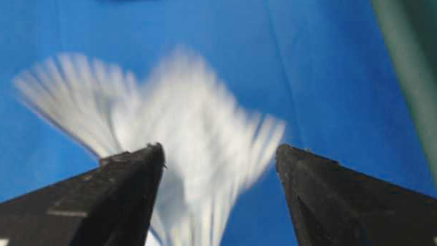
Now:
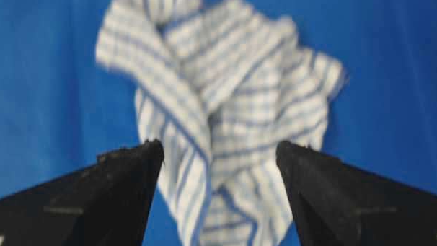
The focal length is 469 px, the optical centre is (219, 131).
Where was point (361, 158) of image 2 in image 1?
[267, 232]
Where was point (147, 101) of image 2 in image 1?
hidden
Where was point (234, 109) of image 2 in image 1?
[177, 203]
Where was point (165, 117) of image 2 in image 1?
hidden
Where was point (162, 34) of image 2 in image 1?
hidden
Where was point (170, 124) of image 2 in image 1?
hidden
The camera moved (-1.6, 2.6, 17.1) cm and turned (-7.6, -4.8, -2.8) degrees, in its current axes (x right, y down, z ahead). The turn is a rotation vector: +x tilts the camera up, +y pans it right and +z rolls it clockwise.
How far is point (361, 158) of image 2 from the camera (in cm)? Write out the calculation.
Same point in image 1: (267, 232)
Lens distortion: small
Corrected for the turn = (267, 232) rotated by (7.6, 4.8, 2.8) degrees = (302, 172)
Shift in x = 302 - 361 = -59 px
Pixels from centre = 302 - 219 = 83 px
Depth = (focal length * move right - pixels from centre * move ahead) / shift = (469 * (-1.6) - 83 * 17.1) / (-59) = (-750.4 - 1419.3) / (-59) = -2169.7 / (-59) = 36.8 cm
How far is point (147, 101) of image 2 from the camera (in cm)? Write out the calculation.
Same point in image 1: hidden, so can't triangulate
Estimated depth ~ 35.8 cm
